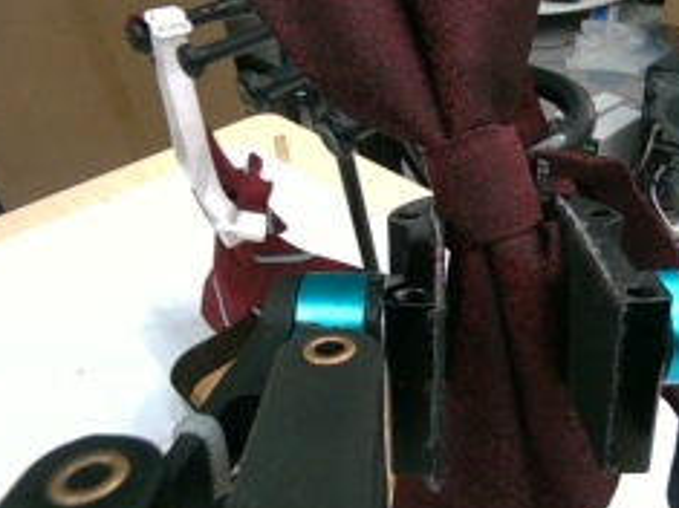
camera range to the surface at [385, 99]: 9.3 cm
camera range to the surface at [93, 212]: 54.3 cm
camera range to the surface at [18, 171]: 182.7 cm
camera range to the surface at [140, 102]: 191.4 cm
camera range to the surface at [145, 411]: 35.2 cm
